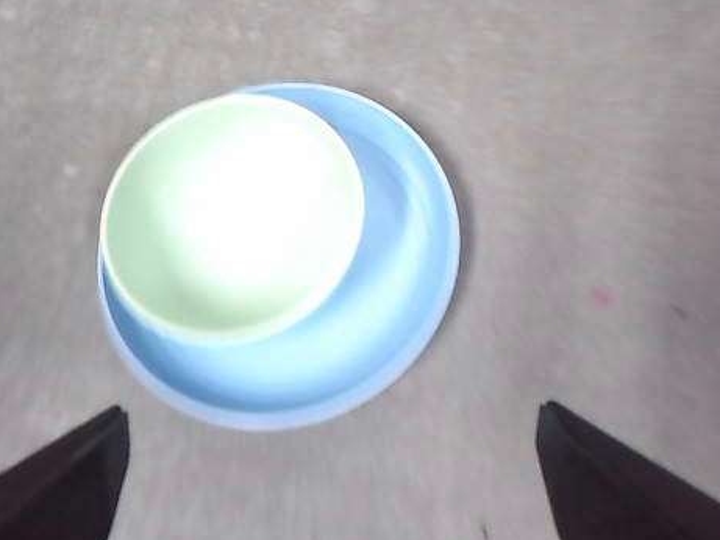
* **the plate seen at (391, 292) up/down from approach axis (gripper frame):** Down 3.4 inches.
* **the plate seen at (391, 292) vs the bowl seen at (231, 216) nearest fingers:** The plate.
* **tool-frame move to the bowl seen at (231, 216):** Left 2.4 inches, down 2.3 inches, forward 11.8 inches.
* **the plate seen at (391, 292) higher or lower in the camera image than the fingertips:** Higher.
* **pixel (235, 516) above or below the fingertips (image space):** Below.
